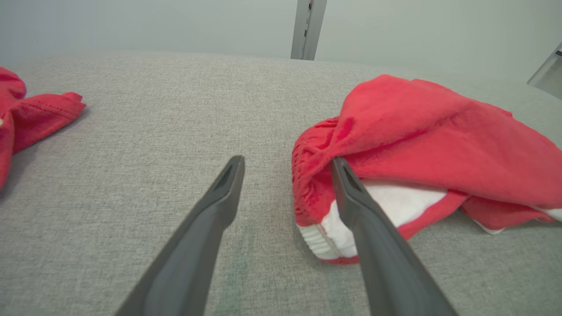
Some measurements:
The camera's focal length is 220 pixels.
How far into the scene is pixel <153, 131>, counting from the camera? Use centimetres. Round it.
18 centimetres
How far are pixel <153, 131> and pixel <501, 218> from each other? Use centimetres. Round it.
27 centimetres
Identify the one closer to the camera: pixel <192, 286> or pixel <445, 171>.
Pixel <192, 286>
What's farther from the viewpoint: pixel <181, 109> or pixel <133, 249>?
Pixel <181, 109>
